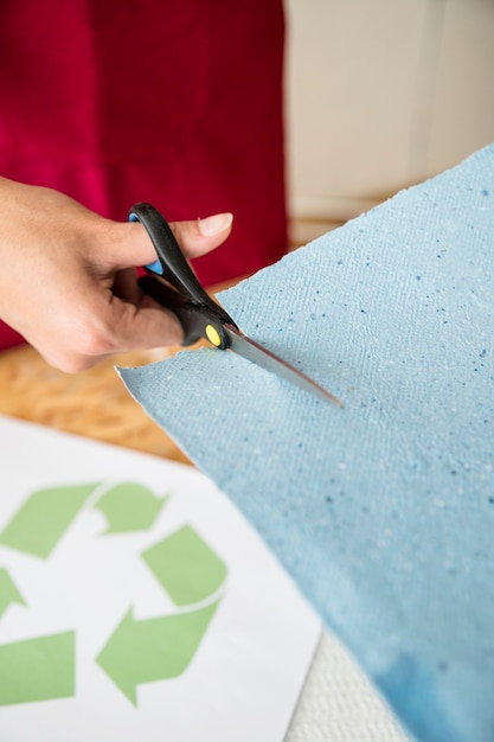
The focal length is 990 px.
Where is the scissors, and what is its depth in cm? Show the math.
Position in the image: (201, 305)
Opposite edges: (128, 217), (337, 404)
Apparent span = sqrt((337 - 128)^2 + (404 - 217)^2) = 280 px
Physical span: about 15.4 cm
Depth = focal length * physical span / apparent span = 990 * 15.4 / 280 = 54.5 cm
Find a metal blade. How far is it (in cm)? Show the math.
Position in the image: (275, 364)
Opposite edges: (224, 327), (342, 405)
Apparent span = sqrt((342 - 224)^2 + (405 - 327)^2) = 141 px
Physical span: about 6.6 cm
Depth = focal length * physical span / apparent span = 990 * 6.6 / 141 = 46.3 cm
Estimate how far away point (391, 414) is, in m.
0.43
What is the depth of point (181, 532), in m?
0.66
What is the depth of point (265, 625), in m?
0.60
